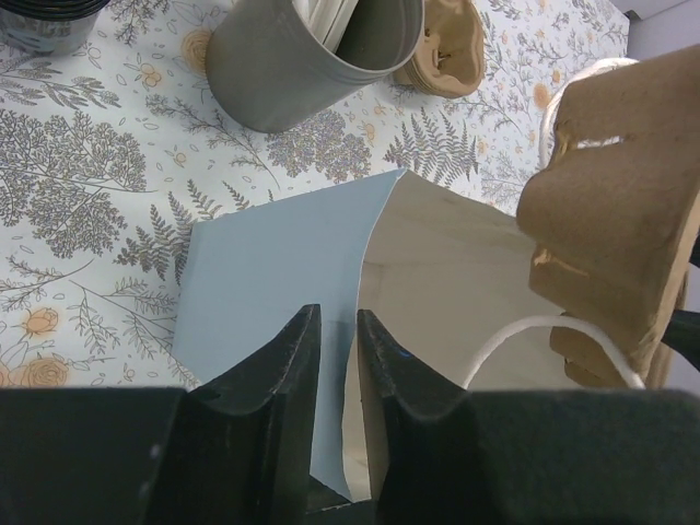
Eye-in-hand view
- Splitting the photo down the middle, which half would be wrong to throw away if the brown pulp cup carrier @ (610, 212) is needed, right or left?
- right
- Does the brown pulp cup carrier fall inside the right half of the frame?
- yes
